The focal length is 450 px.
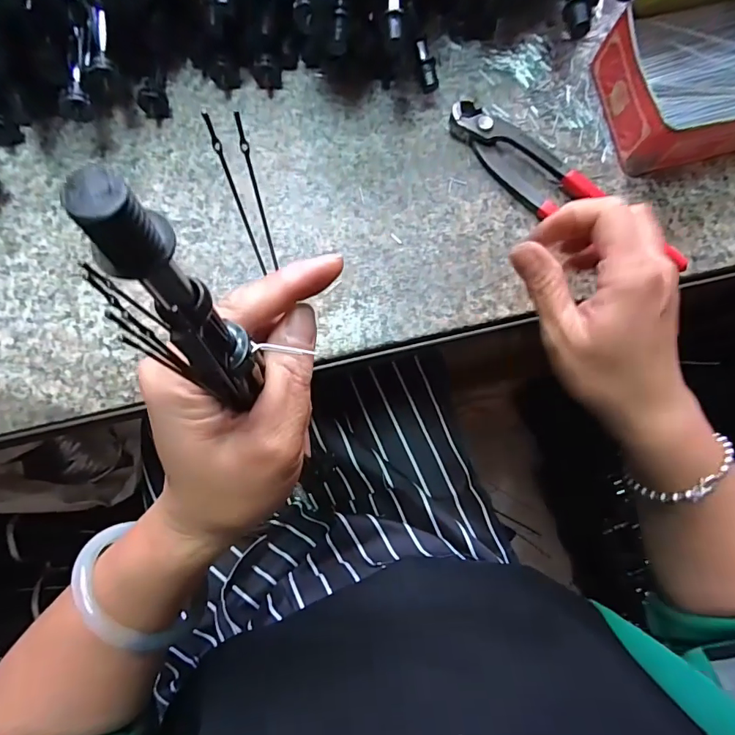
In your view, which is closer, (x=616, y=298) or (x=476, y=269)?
(x=616, y=298)

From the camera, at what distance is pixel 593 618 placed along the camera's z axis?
28.2 cm

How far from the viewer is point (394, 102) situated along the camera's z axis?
0.355 m

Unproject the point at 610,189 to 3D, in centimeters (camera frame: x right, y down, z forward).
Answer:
(18.0, -12.8, 34.6)

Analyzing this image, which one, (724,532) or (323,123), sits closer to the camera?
(724,532)

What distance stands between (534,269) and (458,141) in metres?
0.161

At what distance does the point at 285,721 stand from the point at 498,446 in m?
1.038

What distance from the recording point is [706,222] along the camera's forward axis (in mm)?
343

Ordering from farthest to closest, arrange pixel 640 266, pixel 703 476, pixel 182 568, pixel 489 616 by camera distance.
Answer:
1. pixel 489 616
2. pixel 703 476
3. pixel 640 266
4. pixel 182 568

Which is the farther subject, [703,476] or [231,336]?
[703,476]

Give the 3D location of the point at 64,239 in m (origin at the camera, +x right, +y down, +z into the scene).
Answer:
(-0.214, -0.088, 0.333)

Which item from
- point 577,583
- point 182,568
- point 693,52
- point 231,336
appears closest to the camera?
point 231,336

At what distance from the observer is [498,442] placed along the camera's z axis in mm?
1178

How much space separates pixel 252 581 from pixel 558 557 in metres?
0.922

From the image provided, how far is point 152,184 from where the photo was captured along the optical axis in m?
0.340

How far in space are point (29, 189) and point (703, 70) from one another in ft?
1.578

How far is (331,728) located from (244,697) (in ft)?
0.234

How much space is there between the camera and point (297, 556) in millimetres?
419

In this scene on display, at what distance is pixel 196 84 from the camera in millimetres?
354

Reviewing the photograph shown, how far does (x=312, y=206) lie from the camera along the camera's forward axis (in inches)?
13.43

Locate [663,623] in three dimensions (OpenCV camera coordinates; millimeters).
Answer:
(207, 180, 298)

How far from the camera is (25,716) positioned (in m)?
0.212

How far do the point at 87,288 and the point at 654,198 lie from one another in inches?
16.40
